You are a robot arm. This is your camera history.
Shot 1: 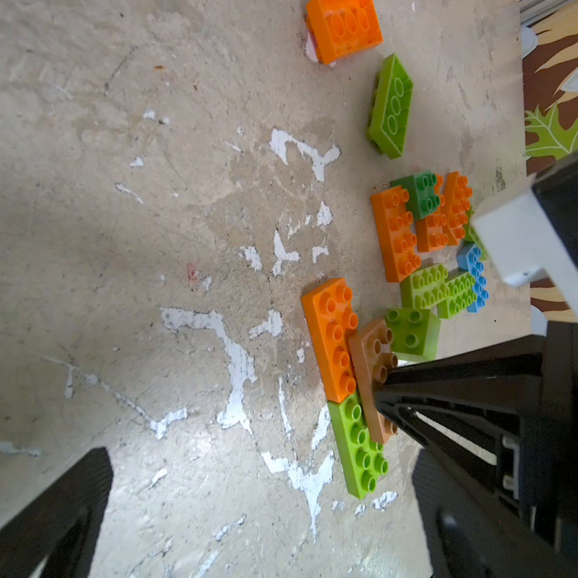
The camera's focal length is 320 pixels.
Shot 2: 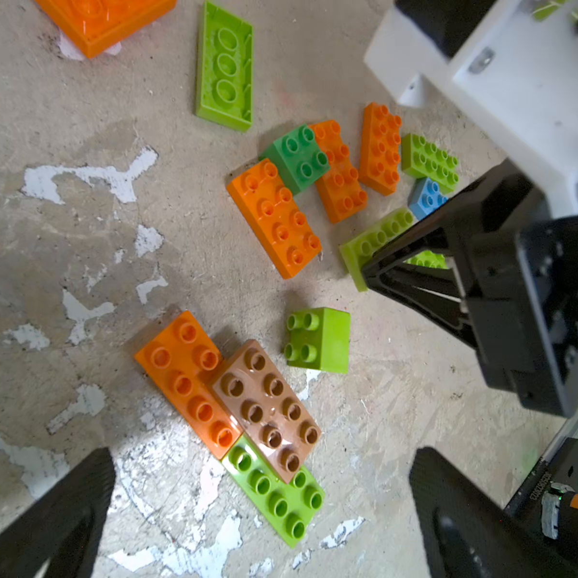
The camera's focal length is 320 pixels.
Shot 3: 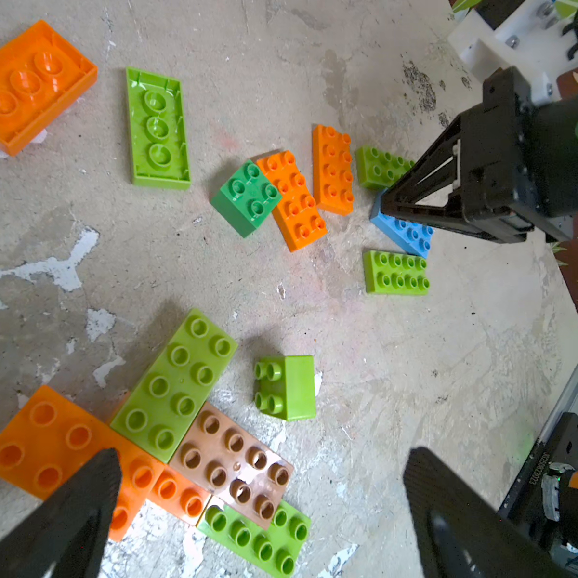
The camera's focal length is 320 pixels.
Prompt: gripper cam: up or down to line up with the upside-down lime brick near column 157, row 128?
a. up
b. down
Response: a. up

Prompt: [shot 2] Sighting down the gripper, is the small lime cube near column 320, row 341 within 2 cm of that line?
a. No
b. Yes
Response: a. No

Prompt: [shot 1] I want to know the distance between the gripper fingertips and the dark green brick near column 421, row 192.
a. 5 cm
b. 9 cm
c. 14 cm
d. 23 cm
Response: d. 23 cm

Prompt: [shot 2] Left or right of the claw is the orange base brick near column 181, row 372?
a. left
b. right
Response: a. left

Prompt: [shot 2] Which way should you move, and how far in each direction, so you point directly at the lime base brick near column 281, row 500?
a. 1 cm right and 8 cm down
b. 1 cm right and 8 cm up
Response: a. 1 cm right and 8 cm down

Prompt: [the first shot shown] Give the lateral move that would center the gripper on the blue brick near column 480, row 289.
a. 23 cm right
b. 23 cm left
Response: a. 23 cm right

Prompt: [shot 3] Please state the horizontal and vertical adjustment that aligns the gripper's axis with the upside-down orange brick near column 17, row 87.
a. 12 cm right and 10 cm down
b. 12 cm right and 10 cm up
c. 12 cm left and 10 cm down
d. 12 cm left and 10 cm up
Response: d. 12 cm left and 10 cm up

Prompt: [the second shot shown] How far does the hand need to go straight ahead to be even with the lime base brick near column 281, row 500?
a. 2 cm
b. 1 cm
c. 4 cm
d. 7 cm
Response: c. 4 cm

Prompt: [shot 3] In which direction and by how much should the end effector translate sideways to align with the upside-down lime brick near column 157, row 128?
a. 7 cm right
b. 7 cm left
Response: b. 7 cm left

